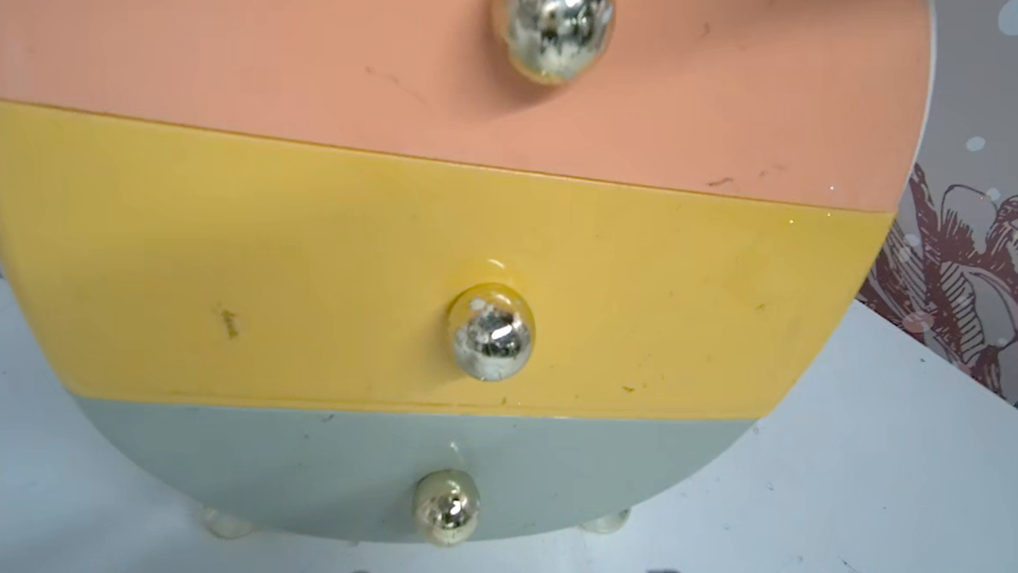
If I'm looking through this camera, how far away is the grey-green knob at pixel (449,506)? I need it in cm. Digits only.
16.9
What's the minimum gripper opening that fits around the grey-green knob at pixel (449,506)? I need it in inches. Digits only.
0.8
